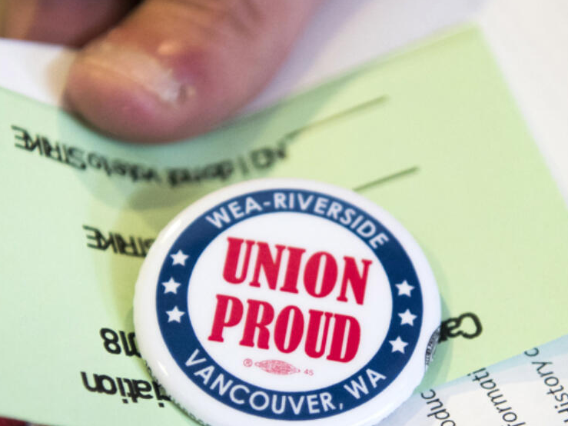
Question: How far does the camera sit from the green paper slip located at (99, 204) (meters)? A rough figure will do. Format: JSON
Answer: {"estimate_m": 0.22}

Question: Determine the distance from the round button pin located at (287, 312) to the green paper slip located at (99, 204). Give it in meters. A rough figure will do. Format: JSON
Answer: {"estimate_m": 0.04}

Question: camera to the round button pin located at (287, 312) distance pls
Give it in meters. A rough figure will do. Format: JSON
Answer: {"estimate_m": 0.20}

